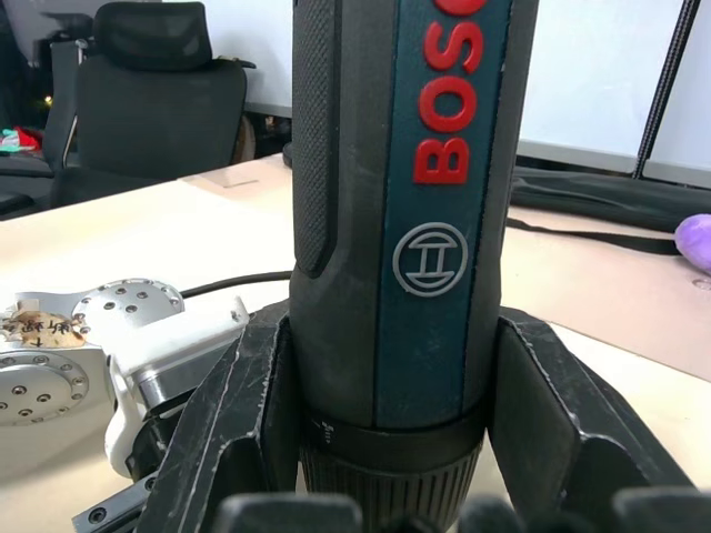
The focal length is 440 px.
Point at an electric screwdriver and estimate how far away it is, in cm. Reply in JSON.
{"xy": [411, 86], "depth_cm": 5.8}
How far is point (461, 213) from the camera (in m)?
0.06
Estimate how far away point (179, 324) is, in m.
0.15
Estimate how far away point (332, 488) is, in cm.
8.0
